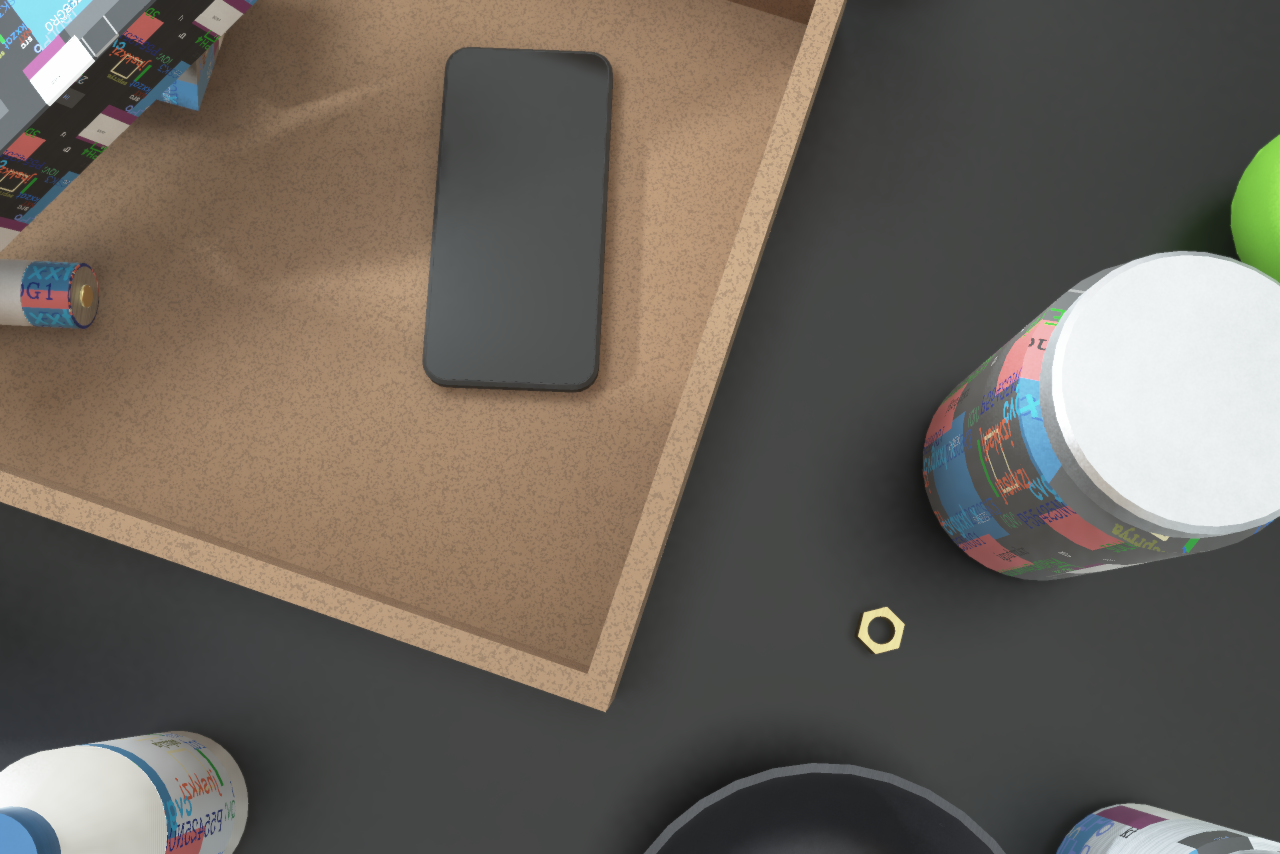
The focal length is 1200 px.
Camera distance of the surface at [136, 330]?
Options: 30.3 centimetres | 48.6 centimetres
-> 48.6 centimetres
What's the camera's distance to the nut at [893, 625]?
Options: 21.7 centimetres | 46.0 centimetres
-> 46.0 centimetres
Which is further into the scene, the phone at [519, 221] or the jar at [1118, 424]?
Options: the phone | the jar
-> the phone
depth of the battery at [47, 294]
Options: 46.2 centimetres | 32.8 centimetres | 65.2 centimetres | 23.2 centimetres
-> 46.2 centimetres
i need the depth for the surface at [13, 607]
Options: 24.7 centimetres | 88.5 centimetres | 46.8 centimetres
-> 46.8 centimetres
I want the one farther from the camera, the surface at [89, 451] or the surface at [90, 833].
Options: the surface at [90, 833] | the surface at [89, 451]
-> the surface at [89, 451]
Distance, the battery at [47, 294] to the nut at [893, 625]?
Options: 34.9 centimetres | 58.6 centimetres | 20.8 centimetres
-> 34.9 centimetres
